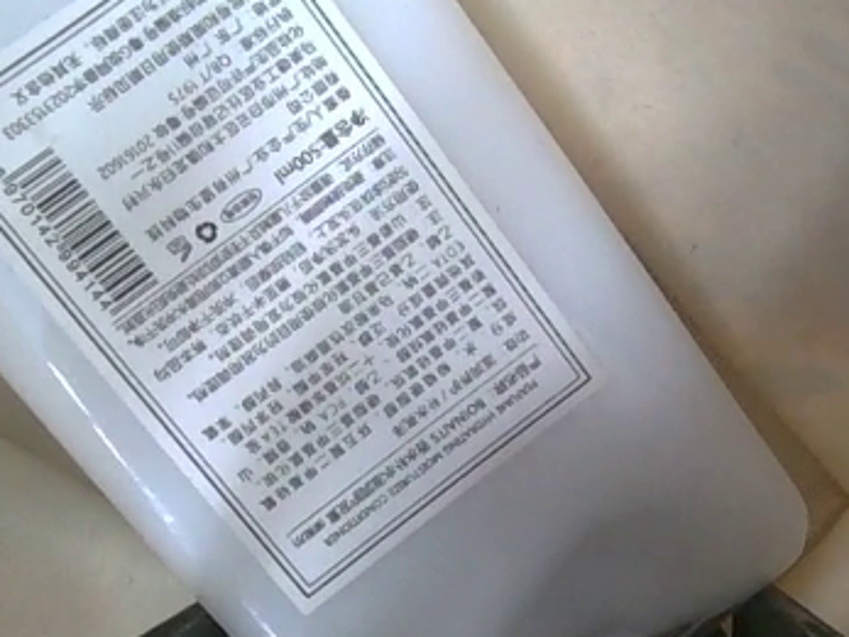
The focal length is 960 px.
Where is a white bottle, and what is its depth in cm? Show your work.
Pixel: (162, 109)
Opposite edges: (39, 413), (476, 35)
Size in pixels = sqrt((476 - 39)^2 + (413 - 35)^2) = 578 px
Physical size ≈ 6.7 cm
Distance from the camera = focal length * physical size / size in pixels = 960 * 6.7 / 578 = 11.1 cm
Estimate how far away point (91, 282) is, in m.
0.106
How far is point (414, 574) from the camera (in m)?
0.117
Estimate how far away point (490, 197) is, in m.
0.114
